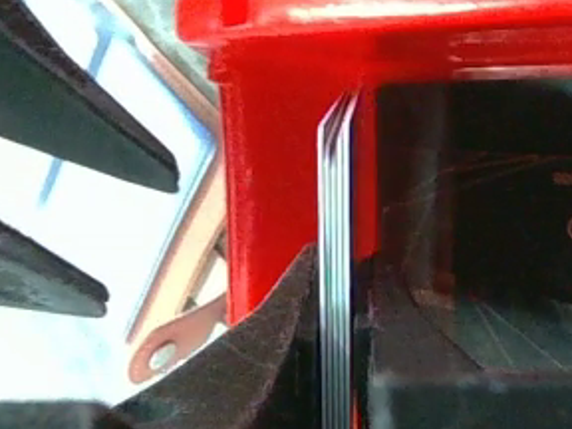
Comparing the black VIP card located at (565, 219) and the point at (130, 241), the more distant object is the point at (130, 241).
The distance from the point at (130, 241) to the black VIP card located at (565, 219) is 16.2 cm.
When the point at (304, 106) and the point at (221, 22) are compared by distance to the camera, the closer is the point at (221, 22).
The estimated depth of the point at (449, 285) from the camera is 19.4 cm.
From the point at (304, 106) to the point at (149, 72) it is 8.6 cm.
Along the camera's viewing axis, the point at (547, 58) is 16.8 cm out.
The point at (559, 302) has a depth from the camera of 17.5 cm.
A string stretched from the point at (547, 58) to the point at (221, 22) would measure 7.4 cm.
